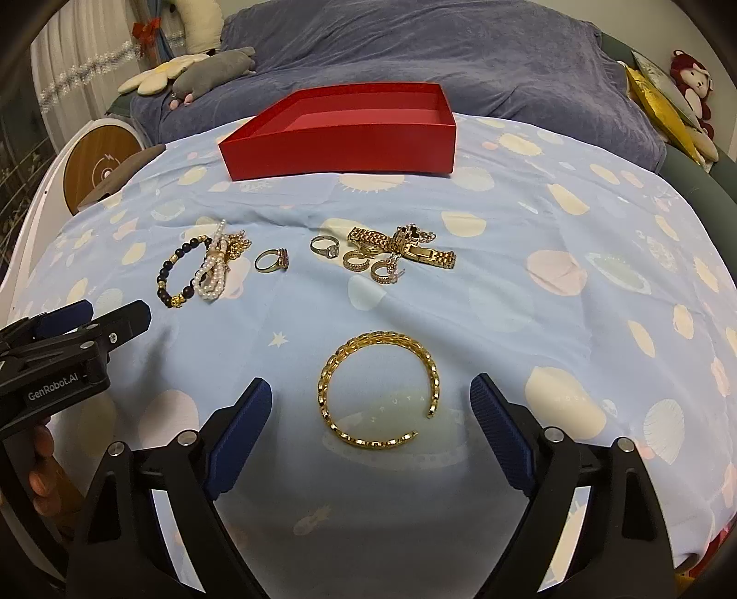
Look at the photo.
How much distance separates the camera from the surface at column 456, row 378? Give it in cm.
13.1 cm or so.
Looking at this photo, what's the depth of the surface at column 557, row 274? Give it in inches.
I'd estimate 6.5 in.
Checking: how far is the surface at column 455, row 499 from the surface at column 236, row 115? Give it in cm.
It's about 114.6 cm.
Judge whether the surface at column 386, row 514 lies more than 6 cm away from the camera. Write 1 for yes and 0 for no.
1
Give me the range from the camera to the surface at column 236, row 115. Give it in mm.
790 mm or so.
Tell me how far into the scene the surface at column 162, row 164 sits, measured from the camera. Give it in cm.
Looks like 37.0 cm.
